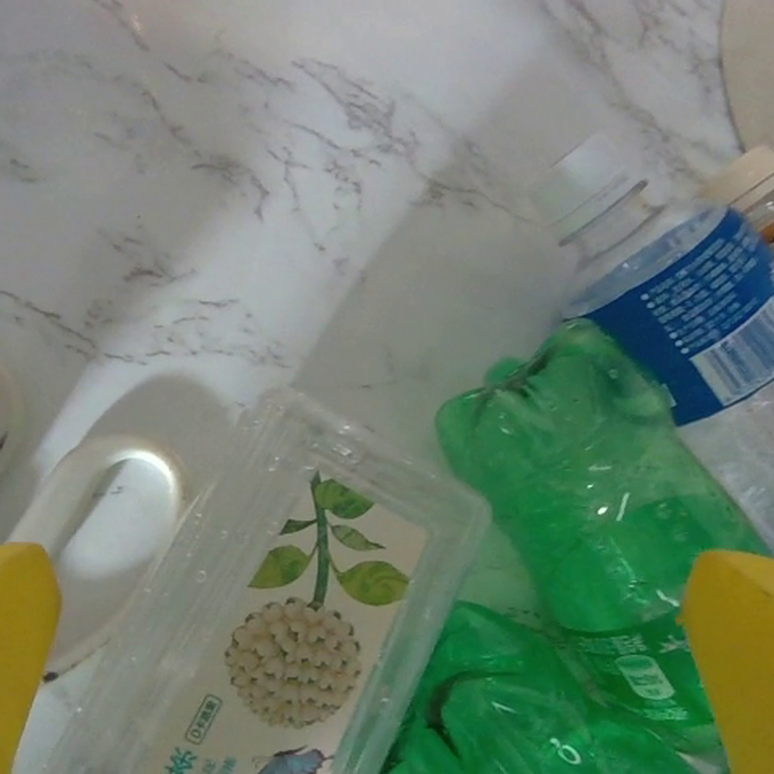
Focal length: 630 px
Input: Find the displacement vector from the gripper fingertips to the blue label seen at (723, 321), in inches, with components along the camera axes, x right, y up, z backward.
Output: (4.0, 1.9, -3.2)
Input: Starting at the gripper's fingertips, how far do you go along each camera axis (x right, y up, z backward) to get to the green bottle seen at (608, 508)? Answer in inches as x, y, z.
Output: (2.4, -0.1, -2.5)
